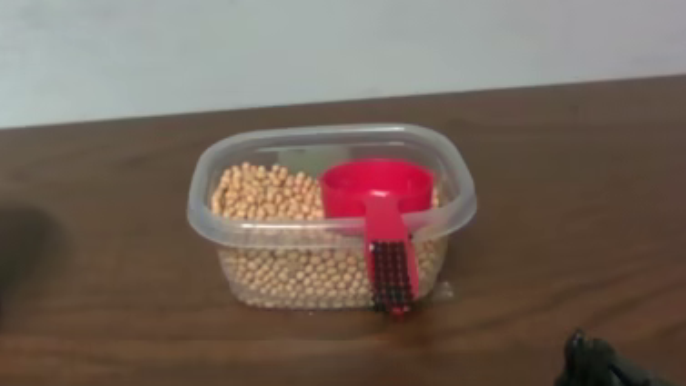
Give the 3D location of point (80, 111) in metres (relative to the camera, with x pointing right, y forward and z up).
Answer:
(-0.273, 0.585, 0.085)

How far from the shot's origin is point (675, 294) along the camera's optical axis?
1.198 feet

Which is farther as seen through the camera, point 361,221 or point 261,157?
point 261,157

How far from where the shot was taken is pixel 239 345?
12.89 inches

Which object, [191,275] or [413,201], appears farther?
[191,275]

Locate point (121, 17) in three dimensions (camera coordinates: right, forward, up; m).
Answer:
(-0.212, 0.543, 0.169)

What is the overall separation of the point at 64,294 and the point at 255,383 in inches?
5.96

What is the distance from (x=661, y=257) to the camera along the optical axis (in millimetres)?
393

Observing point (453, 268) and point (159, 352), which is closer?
point (159, 352)

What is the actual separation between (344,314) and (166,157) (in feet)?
0.85

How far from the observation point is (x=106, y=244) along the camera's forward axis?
411 millimetres

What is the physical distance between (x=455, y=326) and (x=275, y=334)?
101 mm

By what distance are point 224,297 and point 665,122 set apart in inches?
16.55

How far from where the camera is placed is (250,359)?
31.8cm

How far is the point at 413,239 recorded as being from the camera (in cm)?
30.3

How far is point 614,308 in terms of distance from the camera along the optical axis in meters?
0.35

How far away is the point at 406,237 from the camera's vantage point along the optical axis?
27.5 centimetres

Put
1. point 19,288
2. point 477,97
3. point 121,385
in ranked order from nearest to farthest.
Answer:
point 121,385 → point 19,288 → point 477,97

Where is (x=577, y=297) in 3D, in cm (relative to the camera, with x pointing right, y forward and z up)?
(13.3, 36.2, -6.0)

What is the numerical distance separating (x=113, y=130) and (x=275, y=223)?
0.35 m

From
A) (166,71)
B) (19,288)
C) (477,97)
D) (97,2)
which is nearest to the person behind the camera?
(19,288)

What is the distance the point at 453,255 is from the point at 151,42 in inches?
14.11

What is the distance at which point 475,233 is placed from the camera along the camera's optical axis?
0.42m
